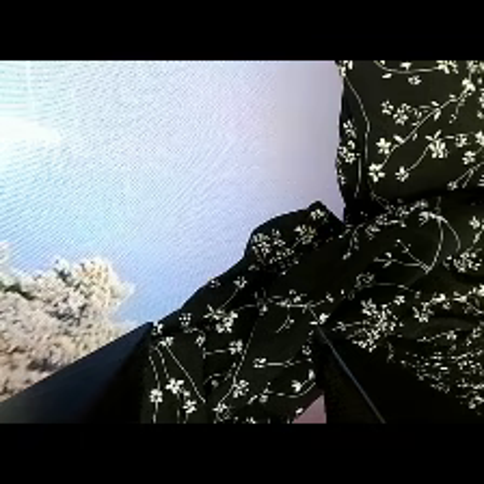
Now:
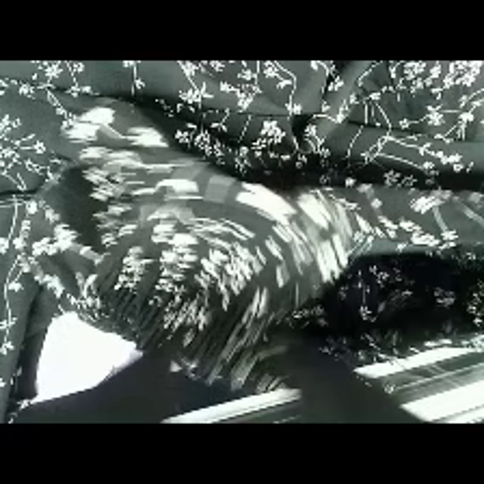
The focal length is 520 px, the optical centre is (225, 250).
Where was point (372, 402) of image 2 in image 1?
on the gripper
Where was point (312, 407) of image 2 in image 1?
on the gripper
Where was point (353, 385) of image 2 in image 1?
on the gripper
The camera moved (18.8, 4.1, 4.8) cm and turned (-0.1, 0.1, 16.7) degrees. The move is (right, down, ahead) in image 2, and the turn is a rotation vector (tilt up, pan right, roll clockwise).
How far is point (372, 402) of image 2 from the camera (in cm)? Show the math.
Match in image 1: it moves with the camera, so can't triangulate
Depth ≈ 11.3 cm
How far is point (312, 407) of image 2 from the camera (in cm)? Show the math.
Match in image 1: it moves with the camera, so can't triangulate
Depth ≈ 13.6 cm
